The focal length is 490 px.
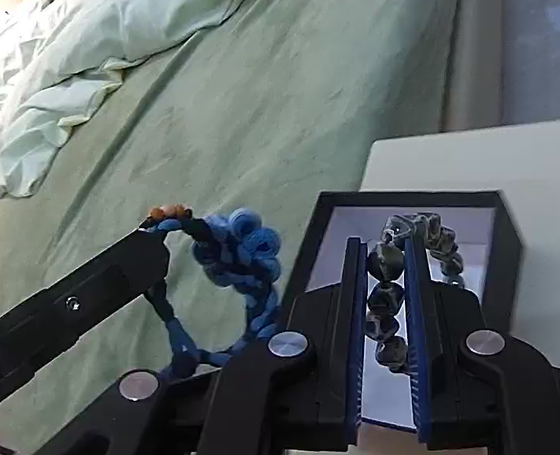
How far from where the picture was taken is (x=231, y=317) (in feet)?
1.171

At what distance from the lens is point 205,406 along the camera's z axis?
8.2 cm

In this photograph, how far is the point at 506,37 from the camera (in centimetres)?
90.0

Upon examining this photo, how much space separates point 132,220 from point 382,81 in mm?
294

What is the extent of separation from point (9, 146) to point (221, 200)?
0.621m

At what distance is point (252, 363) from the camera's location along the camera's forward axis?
0.084 metres

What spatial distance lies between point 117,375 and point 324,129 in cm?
28.2

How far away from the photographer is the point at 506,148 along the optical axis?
0.278 metres

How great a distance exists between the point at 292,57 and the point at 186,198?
0.604ft

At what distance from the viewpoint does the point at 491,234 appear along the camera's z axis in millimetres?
197

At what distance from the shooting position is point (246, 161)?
0.437m

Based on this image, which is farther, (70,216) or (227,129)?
(70,216)

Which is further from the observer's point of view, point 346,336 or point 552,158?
point 552,158

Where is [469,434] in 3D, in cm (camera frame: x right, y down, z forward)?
(2.9, 3.6, 7.2)

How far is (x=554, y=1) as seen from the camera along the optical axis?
854mm

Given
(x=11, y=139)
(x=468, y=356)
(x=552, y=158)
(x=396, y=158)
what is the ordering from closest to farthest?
(x=468, y=356), (x=552, y=158), (x=396, y=158), (x=11, y=139)

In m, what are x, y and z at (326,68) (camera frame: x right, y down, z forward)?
(0.042, -0.152, 0.444)
